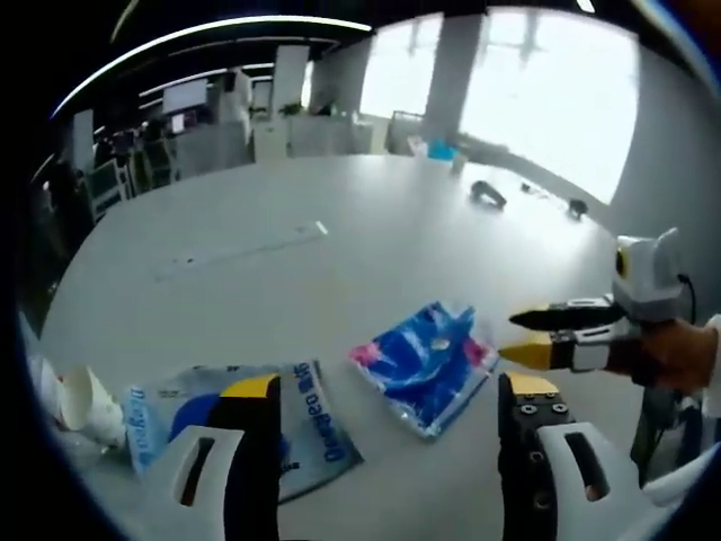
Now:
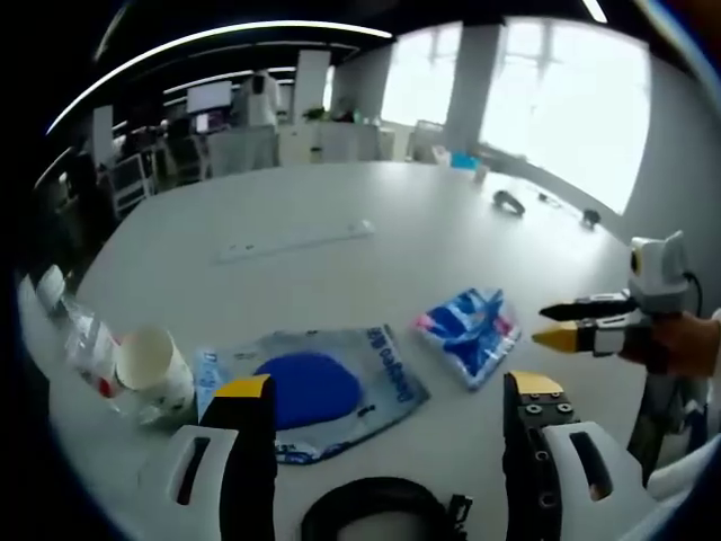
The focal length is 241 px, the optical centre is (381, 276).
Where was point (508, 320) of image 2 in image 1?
[482, 342]
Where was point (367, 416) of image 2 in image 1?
[289, 475]
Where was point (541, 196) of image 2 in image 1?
[523, 186]
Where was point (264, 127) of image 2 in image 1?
[234, 126]
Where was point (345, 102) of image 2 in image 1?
[324, 96]
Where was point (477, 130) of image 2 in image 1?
[457, 120]
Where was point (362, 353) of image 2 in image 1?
[286, 396]
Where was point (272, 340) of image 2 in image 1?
[192, 377]
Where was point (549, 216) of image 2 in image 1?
[531, 208]
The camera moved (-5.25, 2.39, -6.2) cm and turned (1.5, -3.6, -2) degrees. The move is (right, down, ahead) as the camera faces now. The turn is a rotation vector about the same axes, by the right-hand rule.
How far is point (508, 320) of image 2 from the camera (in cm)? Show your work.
Same point in image 1: (482, 342)
Lens distortion: too large to triangulate
Depth ~ 30.6 cm
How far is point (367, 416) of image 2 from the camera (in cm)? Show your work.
Same point in image 1: (289, 475)
Lens distortion: too large to triangulate
Depth ~ 18.8 cm
